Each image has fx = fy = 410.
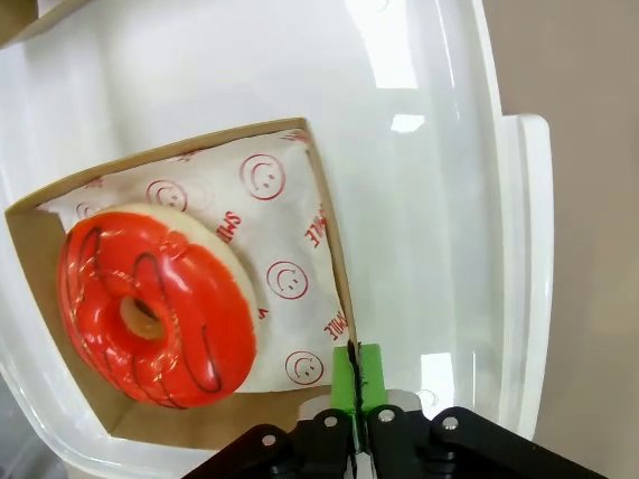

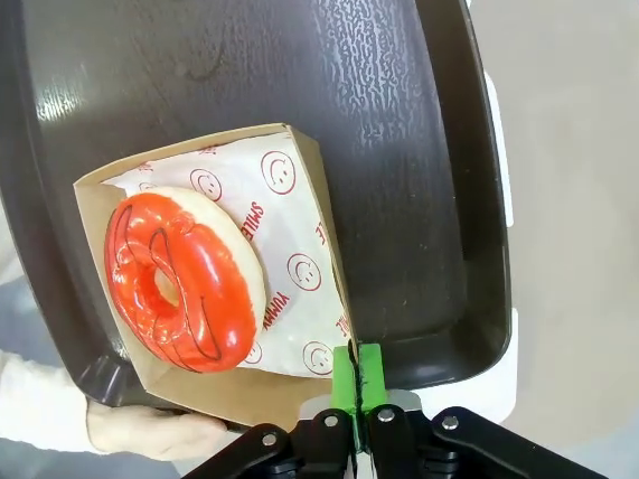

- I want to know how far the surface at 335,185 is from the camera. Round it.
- around 22 centimeters
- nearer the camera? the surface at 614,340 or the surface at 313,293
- the surface at 313,293
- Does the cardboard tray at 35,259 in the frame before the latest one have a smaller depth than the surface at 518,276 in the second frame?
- yep
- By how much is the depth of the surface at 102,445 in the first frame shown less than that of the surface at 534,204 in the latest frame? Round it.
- 19 centimeters
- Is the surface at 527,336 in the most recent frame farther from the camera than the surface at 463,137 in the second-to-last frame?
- yep
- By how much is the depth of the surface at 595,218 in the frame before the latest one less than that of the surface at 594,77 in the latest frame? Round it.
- 21 centimeters
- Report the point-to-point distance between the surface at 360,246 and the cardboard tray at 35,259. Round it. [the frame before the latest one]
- around 15 centimeters
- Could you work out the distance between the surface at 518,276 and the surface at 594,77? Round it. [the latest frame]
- around 25 centimeters
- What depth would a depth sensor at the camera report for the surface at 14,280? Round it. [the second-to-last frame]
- around 19 centimeters
